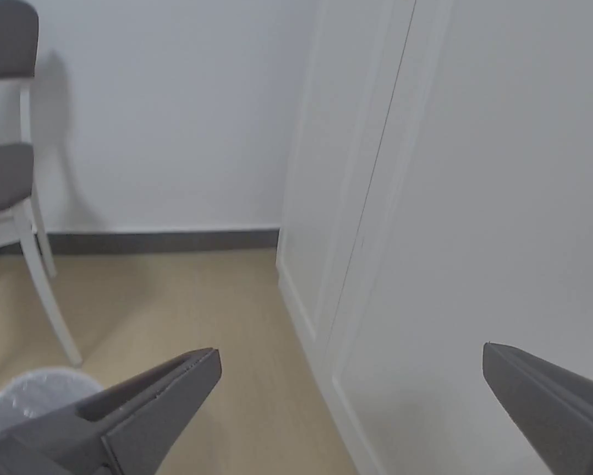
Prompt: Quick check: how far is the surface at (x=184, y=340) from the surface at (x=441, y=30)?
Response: 83 centimetres

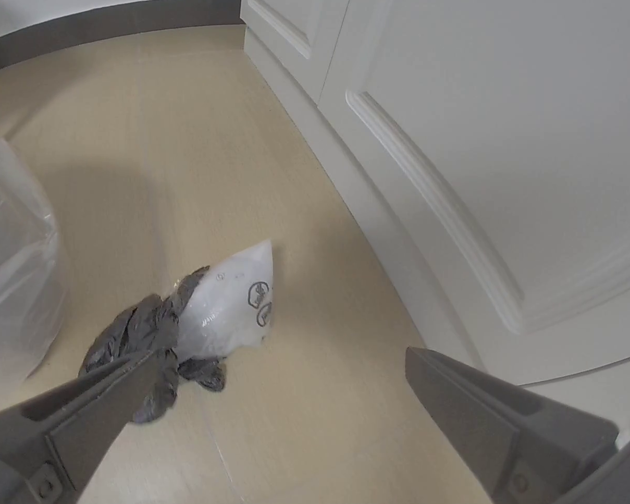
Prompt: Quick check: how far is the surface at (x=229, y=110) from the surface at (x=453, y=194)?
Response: 40 centimetres

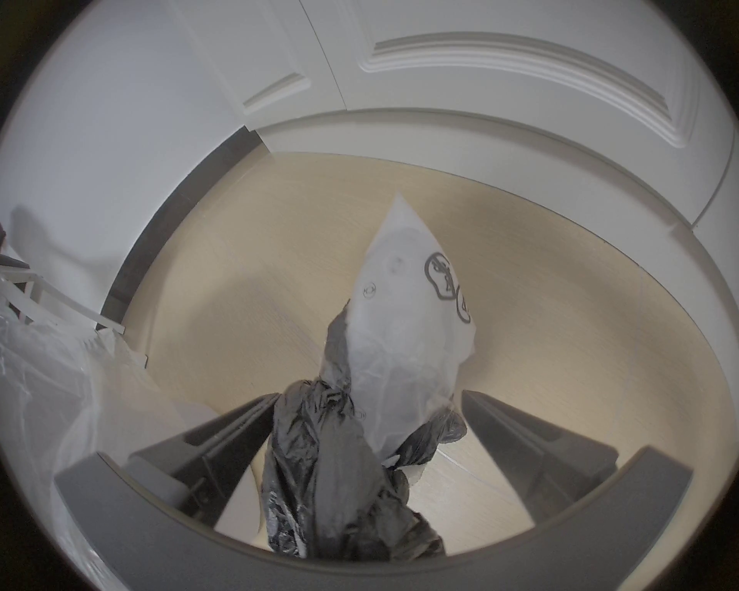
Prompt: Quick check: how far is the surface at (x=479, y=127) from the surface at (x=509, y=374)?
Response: 22 centimetres

